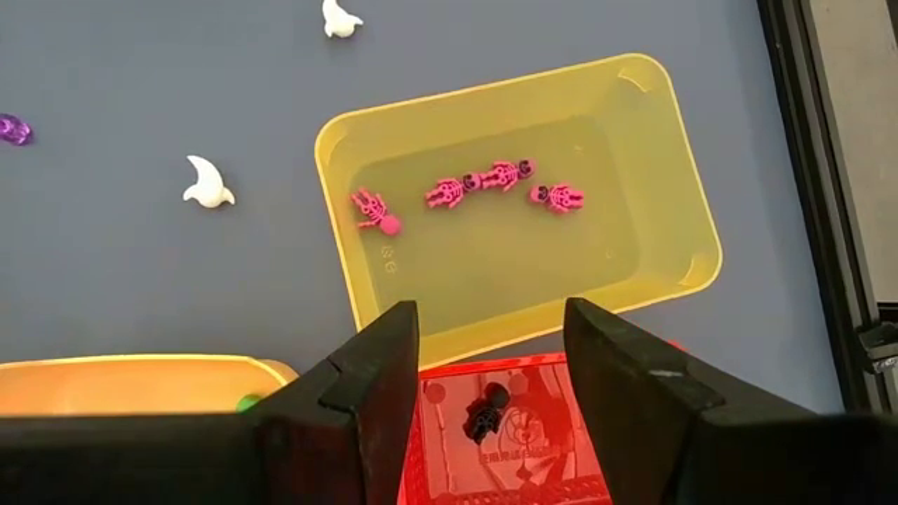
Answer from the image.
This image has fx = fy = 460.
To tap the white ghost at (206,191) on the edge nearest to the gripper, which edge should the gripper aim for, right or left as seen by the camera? Right
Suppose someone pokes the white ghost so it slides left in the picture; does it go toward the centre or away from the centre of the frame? Away from the centre
